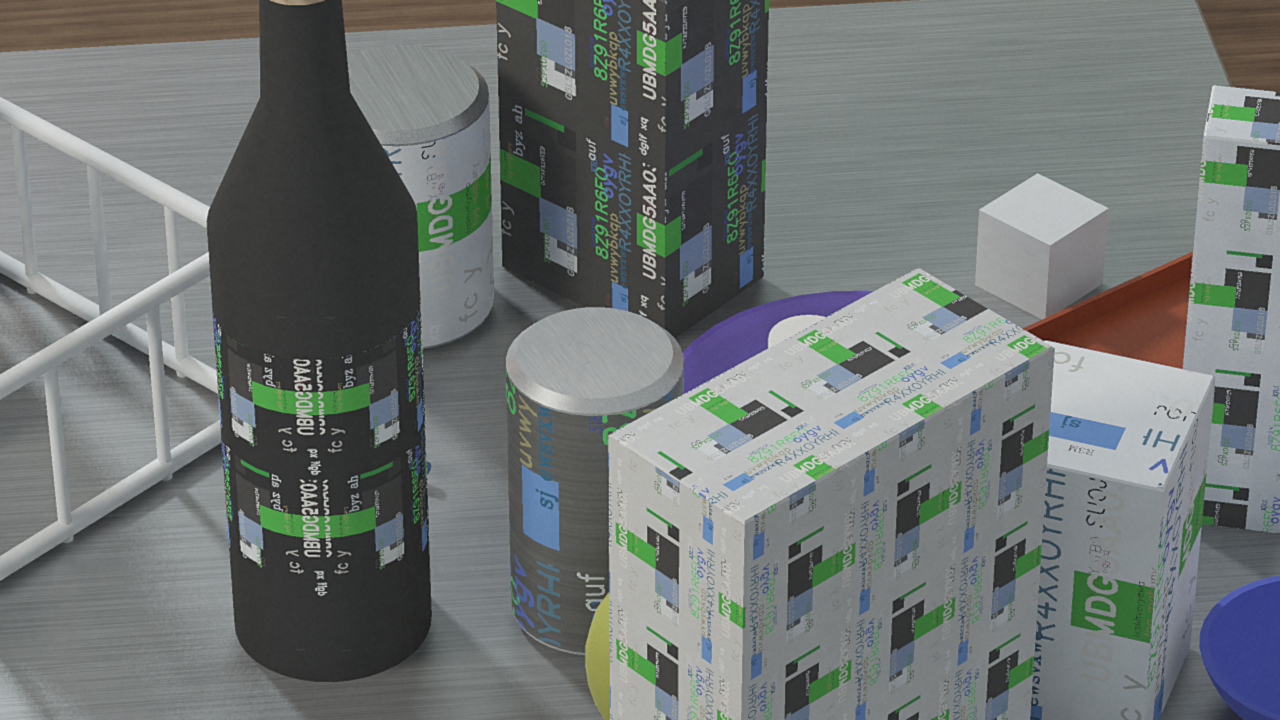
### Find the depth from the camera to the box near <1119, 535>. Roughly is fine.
Around 1.6m.

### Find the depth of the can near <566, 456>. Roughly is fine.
Around 1.6m.

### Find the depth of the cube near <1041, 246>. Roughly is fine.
Around 1.8m.

